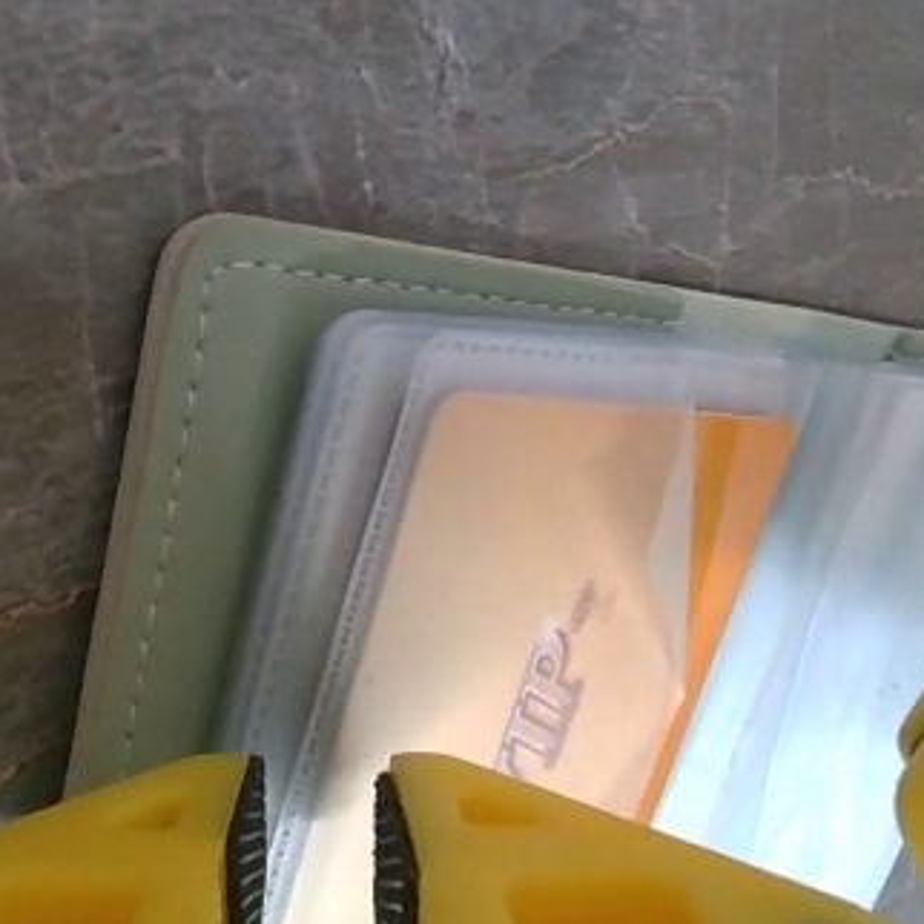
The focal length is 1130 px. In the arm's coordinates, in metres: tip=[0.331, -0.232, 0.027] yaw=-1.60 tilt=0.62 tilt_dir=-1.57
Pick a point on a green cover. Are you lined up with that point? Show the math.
Green cover: at (190, 474)
Spot straight below the gripper: (282, 766)
Gap right in the picture ≈ -0.002 m
Gap up in the picture ≈ 0.026 m
Picture right, in the arm's axes = (cos(yaw), sin(yaw)) = (cos(-1.60), sin(-1.60)) = (-0.029, -1.000)
Picture up, in the arm's axes = (-sin(yaw), cos(yaw)) = (1.000, -0.029)
Move = gap right × picture right + gap up × picture up = -0.002 × (-0.029, -1.000) + 0.026 × (1.000, -0.029) = (0.026, 0.001) m
Goal = tip + move = (0.331, -0.232) + (0.026, 0.001) = (0.357, -0.231) m
Length of the move = √(0.026² + 0.001²) = 0.026 m
Lined up (within 0.02 m)? 0.026 ≥ 0.02, so no
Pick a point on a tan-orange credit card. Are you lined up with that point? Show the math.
Tan-orange credit card: at (549, 615)
Spot straight below the gripper: (282, 766)
Gap right in the picture ≈ 0.030 m
Gap up in the picture ≈ 0.005 m
Picture right, in the arm's axes = (cos(yaw), sin(yaw)) = (cos(-1.60), sin(-1.60)) = (-0.029, -1.000)
Picture up, in the arm's axes = (-sin(yaw), cos(yaw)) = (1.000, -0.029)
Move = gap right × picture right + gap up × picture up = 0.030 × (-0.029, -1.000) + 0.005 × (1.000, -0.029) = (0.004, -0.030) m
Goal = tip + move = (0.331, -0.232) + (0.004, -0.030) = (0.335, -0.262) m
Length of the move = √(0.004² + (-0.030)²) = 0.030 m
Lined up (within 0.02 m)? 0.030 ≥ 0.02, so no
